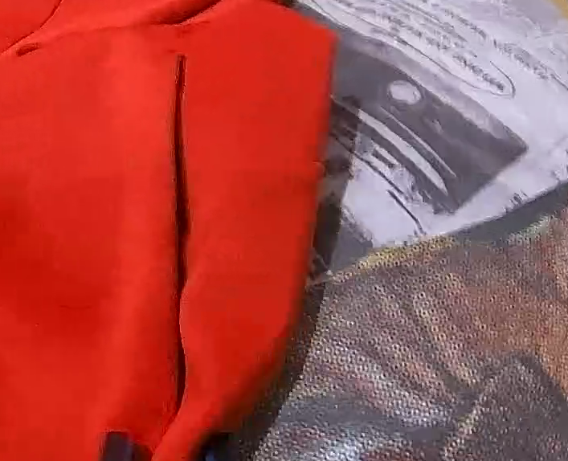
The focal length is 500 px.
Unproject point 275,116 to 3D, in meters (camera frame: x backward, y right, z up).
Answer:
(-0.149, -0.002, 0.035)

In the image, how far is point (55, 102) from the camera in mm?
146

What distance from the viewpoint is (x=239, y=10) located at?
194mm

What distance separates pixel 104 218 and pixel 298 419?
0.248 feet

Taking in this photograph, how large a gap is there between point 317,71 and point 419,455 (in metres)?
0.122

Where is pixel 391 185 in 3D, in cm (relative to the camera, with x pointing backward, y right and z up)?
(-15.9, 3.6, 1.6)

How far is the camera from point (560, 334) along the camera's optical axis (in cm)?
12.2

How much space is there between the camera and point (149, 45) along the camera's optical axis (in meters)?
0.169

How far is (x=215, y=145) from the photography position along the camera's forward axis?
14.2 centimetres

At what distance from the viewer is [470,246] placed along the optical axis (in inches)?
5.57

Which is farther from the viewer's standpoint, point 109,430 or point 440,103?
point 440,103

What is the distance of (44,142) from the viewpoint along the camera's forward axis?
0.138 metres

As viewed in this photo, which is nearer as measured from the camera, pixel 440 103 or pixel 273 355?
pixel 273 355

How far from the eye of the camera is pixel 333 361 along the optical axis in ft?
0.410

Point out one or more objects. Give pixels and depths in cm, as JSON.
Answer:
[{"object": "bedspread", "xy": [537, 320], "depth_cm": 12.5}]

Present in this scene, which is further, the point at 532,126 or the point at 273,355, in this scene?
the point at 532,126

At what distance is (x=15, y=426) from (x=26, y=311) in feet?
0.114

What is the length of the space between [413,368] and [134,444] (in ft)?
0.238
